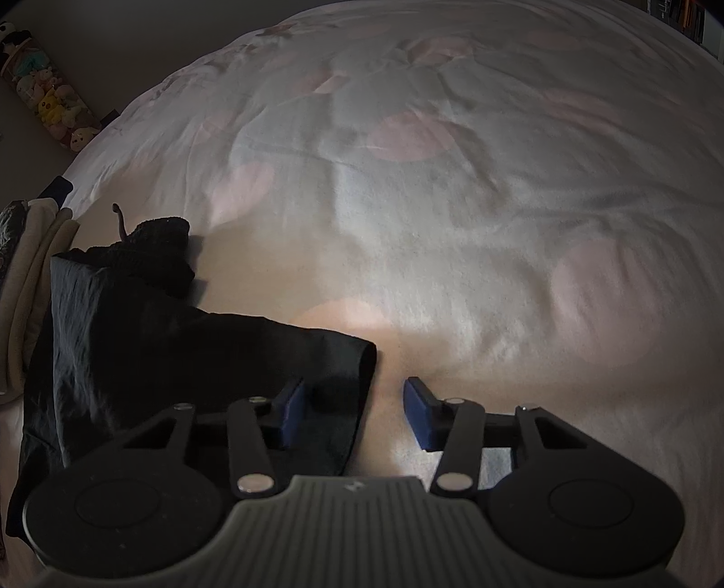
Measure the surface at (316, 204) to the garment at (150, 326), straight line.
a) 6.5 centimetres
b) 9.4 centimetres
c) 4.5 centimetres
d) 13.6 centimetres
d

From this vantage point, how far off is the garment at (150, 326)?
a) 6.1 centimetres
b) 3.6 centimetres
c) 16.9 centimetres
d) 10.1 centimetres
c

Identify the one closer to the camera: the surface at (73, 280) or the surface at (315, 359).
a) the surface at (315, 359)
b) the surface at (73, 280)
a

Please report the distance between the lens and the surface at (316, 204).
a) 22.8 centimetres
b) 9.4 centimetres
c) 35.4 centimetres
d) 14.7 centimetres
a

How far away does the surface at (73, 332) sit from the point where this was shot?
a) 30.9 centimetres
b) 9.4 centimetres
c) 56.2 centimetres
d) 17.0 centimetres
d

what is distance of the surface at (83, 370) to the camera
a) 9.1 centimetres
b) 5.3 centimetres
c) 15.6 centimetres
c

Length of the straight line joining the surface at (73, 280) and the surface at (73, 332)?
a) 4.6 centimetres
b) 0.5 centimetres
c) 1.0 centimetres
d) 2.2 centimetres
a

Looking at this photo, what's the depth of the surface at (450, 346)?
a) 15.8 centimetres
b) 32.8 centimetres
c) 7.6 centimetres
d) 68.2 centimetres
a

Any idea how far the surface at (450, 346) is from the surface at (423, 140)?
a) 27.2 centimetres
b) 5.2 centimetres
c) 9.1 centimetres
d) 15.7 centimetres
d

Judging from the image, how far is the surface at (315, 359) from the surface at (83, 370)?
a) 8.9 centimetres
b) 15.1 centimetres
b

